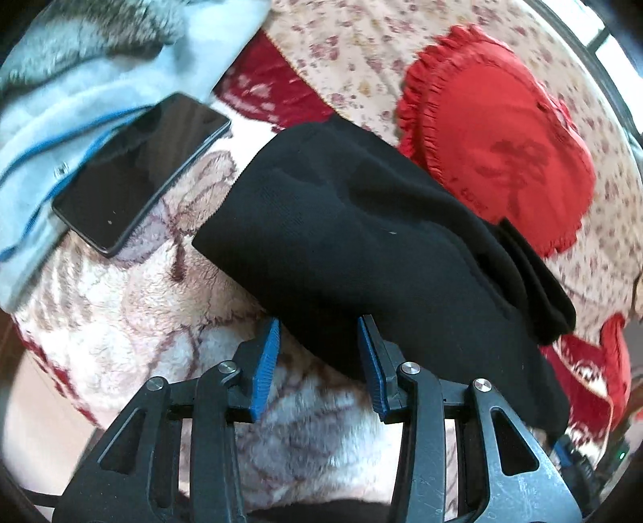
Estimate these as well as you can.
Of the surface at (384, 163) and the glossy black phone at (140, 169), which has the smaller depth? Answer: It's the glossy black phone at (140, 169).
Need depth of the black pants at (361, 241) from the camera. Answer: Estimated at 14.2 centimetres.
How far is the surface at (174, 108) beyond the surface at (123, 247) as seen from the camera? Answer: Close to 4.3 centimetres.
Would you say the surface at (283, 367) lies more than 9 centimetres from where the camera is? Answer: Yes.
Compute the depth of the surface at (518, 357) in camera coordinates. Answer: Its depth is about 18.6 centimetres.
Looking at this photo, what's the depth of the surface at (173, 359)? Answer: It's about 11.0 centimetres away.
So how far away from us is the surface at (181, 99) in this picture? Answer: Somewhere near 17.0 centimetres.
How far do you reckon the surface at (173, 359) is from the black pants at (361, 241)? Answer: About 12.6 centimetres.
